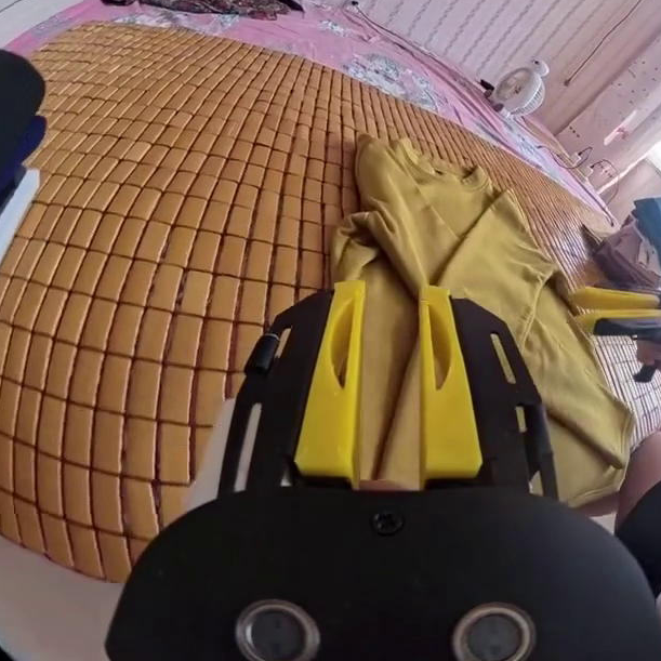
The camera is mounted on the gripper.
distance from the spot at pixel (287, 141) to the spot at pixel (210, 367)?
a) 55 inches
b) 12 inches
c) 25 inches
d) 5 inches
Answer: b) 12 inches
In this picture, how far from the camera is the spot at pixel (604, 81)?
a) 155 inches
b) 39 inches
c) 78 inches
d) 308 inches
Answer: b) 39 inches
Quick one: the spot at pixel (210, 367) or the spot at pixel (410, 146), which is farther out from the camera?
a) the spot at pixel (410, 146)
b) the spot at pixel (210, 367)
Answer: a) the spot at pixel (410, 146)
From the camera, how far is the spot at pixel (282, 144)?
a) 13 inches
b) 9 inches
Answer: a) 13 inches
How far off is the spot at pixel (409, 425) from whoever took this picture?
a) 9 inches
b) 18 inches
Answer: a) 9 inches
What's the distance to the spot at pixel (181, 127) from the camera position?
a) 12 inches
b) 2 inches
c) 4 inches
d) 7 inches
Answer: a) 12 inches
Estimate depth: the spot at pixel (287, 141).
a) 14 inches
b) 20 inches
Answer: a) 14 inches
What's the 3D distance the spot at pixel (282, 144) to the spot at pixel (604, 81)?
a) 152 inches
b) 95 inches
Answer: b) 95 inches
